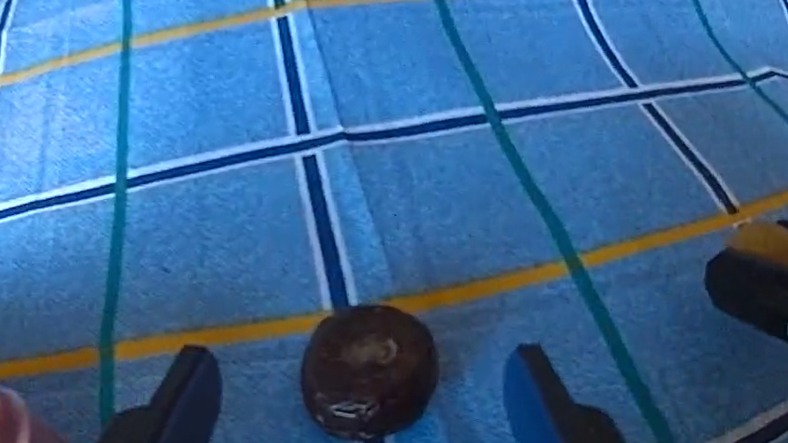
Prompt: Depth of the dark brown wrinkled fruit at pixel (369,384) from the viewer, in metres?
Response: It's 0.136 m away.

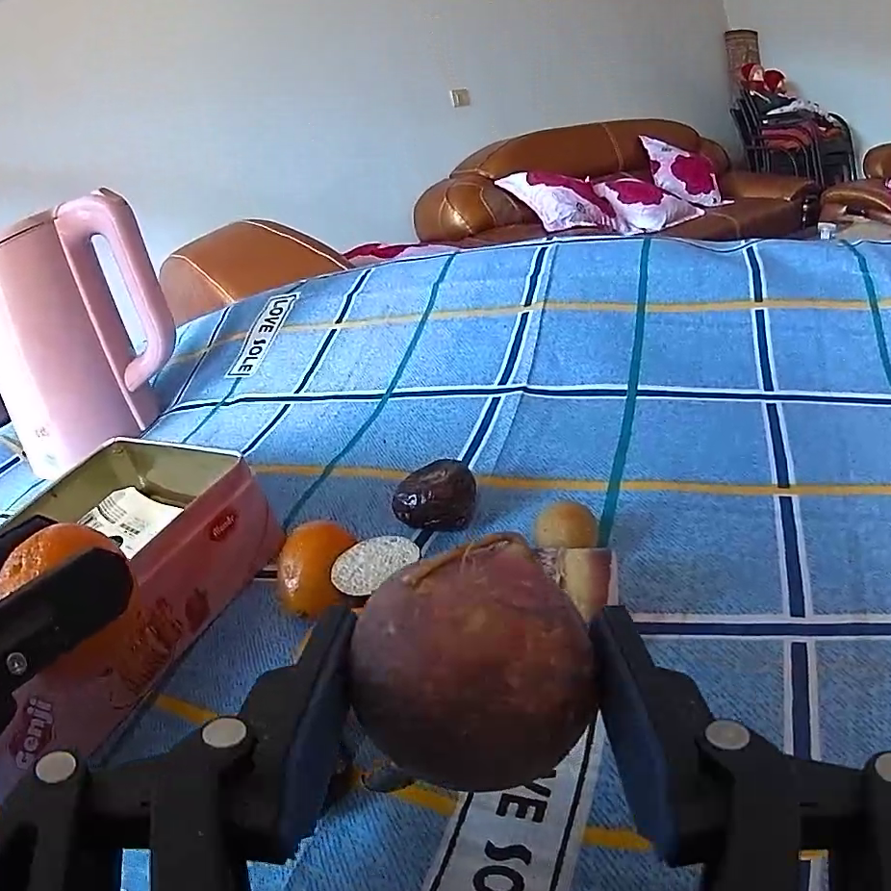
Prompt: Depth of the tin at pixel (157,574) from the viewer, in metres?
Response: It's 0.211 m away.

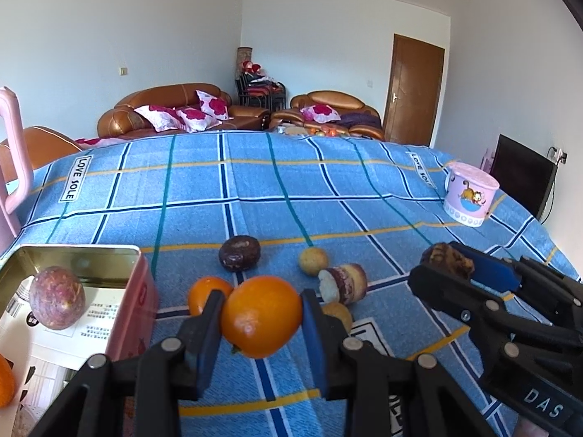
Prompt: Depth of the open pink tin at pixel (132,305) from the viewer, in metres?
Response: It's 0.136 m away.

